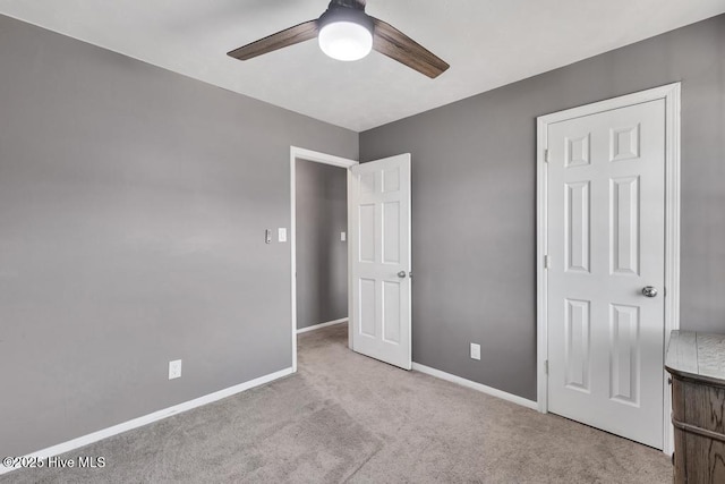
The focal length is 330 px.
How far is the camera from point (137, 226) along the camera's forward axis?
222 centimetres

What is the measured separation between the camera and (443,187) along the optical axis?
9.74 ft

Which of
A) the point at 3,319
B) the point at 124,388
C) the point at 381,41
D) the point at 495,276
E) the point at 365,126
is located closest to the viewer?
the point at 381,41

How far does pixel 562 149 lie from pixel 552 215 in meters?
0.46

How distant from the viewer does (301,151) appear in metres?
3.15

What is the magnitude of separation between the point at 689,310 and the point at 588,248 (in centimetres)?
58

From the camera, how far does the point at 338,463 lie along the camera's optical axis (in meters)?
1.86

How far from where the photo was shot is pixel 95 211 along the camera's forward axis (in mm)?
2068

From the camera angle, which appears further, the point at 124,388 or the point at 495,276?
the point at 495,276

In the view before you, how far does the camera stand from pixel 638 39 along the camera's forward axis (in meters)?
1.96

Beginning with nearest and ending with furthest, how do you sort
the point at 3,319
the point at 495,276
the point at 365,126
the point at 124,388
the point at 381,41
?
the point at 381,41 → the point at 3,319 → the point at 124,388 → the point at 495,276 → the point at 365,126

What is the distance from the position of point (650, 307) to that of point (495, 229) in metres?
1.05

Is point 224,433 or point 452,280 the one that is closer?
point 224,433

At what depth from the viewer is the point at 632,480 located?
1.71 meters

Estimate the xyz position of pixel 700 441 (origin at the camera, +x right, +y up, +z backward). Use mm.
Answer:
(1187, -700, -1168)

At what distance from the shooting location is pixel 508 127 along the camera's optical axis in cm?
256

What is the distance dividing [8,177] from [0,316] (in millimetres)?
752

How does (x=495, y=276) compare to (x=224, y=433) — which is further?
(x=495, y=276)

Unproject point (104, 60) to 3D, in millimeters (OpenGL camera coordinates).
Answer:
(-1627, 1144, -2102)

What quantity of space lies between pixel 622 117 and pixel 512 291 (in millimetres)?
1331

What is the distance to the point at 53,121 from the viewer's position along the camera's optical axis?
1.94 metres

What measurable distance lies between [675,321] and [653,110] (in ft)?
4.00

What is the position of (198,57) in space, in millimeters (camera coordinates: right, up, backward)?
(-1075, 1212, -2186)
